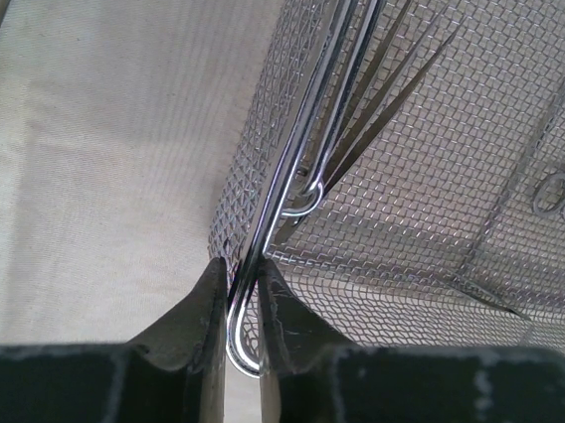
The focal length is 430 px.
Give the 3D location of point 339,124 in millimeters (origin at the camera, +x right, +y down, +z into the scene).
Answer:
(26, -40, 200)

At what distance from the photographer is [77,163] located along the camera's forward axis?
16.9 cm

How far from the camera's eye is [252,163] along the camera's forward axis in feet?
0.54

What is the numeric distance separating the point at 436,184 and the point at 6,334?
0.23 m

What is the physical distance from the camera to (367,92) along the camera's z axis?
0.660 feet

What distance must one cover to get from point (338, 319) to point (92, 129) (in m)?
0.16

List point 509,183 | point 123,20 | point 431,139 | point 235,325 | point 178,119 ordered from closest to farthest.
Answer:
1. point 235,325
2. point 123,20
3. point 178,119
4. point 431,139
5. point 509,183

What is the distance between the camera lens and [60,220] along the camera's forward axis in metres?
0.18

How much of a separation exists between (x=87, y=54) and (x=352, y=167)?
0.424 ft

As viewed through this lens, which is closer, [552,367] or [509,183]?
[552,367]

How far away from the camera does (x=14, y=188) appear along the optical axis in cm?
16.4

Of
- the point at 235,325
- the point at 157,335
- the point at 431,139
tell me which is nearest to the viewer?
the point at 157,335

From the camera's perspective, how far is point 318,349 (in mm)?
75

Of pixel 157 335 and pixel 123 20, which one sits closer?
pixel 157 335

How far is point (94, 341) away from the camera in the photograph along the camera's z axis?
20.5cm

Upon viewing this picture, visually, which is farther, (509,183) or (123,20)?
(509,183)

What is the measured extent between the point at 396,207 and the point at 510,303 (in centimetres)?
13.6

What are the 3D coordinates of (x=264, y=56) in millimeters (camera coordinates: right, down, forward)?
(-8, -65, 179)

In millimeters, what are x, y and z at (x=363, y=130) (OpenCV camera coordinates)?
(38, -39, 208)

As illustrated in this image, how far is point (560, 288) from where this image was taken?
321 mm

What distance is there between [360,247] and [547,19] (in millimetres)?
146

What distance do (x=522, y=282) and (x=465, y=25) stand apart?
184 mm

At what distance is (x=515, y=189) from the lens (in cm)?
26.4
